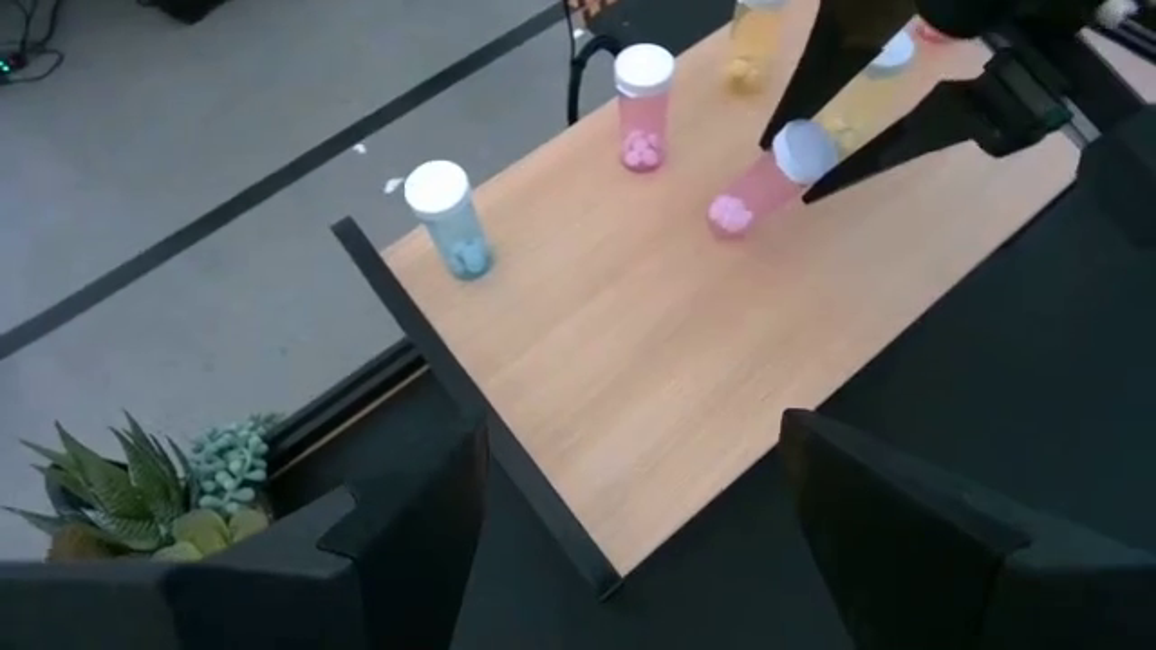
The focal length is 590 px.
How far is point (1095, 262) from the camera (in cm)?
42.7
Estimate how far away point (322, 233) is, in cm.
154.0
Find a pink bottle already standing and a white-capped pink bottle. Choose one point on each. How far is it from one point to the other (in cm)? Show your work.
Pink bottle already standing: pixel (642, 105), depth ≈ 26.5 cm
White-capped pink bottle: pixel (757, 188), depth ≈ 24.9 cm
Difference in the image plane ≈ 6.3 cm
Depth difference = 26.5 - 24.9 = 1.6 cm
Straight-line distance = sqrt(difference in the image plane^2 + depth difference^2) = sqrt(6.3^2 + 1.6^2) = 6.5 cm
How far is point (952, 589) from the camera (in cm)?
6.4
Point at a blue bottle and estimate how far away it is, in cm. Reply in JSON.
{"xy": [447, 217], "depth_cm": 24.3}
